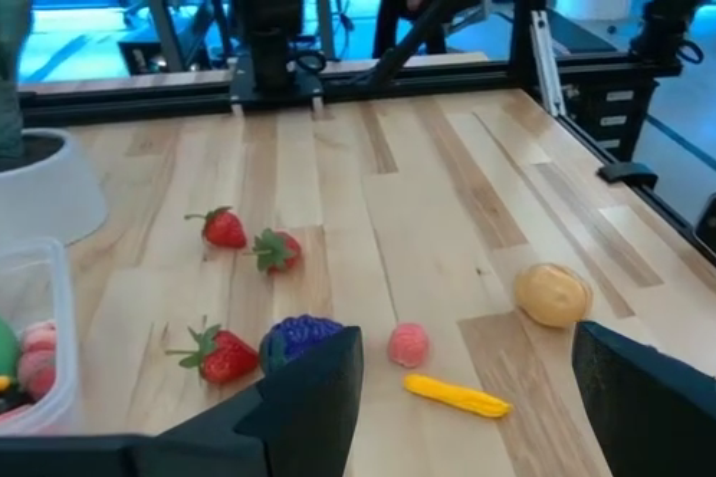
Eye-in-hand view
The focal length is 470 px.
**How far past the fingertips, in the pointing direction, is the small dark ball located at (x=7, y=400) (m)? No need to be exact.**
Measured along the approach axis, the fingertips are short of the small dark ball located at (x=7, y=400) by 0.12 m.

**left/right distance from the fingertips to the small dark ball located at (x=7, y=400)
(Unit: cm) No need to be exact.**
For the fingers to line up with the small dark ball located at (x=7, y=400), the hand should shift 25 cm left.

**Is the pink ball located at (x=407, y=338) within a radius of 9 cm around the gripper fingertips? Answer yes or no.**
no

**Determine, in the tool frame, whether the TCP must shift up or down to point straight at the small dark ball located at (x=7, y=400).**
In the tool frame, the vertical direction toward the small dark ball located at (x=7, y=400) is down.

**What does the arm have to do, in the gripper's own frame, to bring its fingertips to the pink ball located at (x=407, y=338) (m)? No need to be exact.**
In the end effector's own frame, reaching the pink ball located at (x=407, y=338) takes a move of 0.02 m left, 0.10 m down and 0.17 m forward.

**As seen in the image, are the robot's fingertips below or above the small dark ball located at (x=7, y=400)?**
The robot's fingertips appear above the small dark ball located at (x=7, y=400) in the image.

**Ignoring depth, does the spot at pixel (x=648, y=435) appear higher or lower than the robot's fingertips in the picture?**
In the picture, the spot at pixel (x=648, y=435) appears lower than the robot's fingertips.

